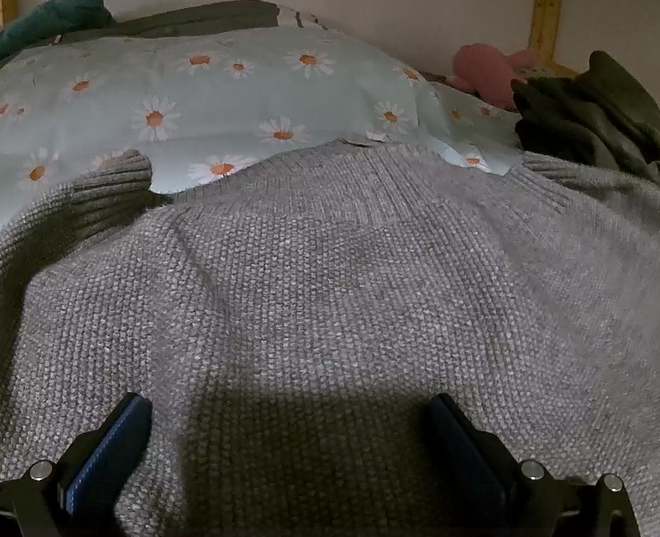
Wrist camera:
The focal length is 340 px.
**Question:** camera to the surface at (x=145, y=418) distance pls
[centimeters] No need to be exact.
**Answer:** 9 centimeters

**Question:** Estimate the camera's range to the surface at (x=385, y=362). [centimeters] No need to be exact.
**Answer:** 13 centimeters

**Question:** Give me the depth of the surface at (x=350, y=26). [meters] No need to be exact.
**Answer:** 0.92 meters

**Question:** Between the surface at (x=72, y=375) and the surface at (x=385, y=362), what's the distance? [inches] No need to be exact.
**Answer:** 5 inches

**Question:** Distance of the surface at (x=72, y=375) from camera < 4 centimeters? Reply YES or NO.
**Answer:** NO

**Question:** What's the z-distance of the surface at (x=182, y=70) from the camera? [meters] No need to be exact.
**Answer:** 0.33 meters

